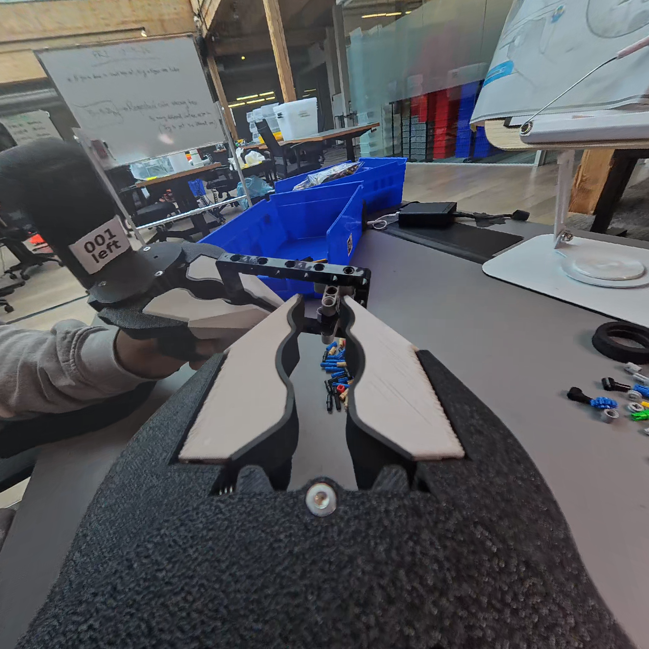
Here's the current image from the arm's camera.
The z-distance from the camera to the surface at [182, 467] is 6.1cm.
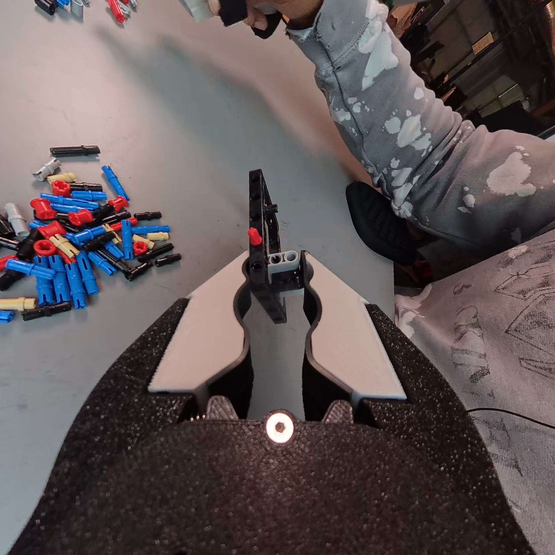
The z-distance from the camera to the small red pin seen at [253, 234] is 11.5cm.
